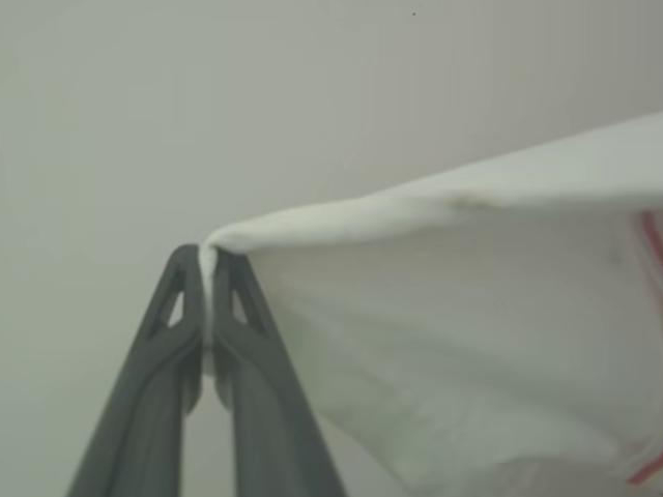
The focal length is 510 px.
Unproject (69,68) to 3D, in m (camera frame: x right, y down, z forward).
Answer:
(-0.169, -0.118, 0.302)

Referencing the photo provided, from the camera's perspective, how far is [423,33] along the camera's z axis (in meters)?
0.334

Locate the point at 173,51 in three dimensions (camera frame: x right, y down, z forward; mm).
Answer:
(-101, -128, 311)

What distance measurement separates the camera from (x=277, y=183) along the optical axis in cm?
34.0

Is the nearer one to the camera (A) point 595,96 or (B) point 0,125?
(B) point 0,125

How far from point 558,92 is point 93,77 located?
303 mm

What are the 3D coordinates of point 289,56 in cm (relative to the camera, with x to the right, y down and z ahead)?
(-2.6, -12.4, 32.4)

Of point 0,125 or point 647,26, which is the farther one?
point 647,26

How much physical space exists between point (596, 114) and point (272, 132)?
21.1 centimetres

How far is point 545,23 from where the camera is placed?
0.345 meters

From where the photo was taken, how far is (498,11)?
339 millimetres

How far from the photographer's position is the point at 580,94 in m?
0.358

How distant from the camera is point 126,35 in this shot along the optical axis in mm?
304

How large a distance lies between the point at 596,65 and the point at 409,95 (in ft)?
0.397

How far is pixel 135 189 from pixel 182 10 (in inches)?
4.77

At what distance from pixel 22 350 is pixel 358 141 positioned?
281 mm

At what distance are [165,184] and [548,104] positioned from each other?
0.256 meters

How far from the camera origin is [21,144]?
1.003 ft

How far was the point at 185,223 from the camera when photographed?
0.336 meters

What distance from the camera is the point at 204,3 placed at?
1.012 ft
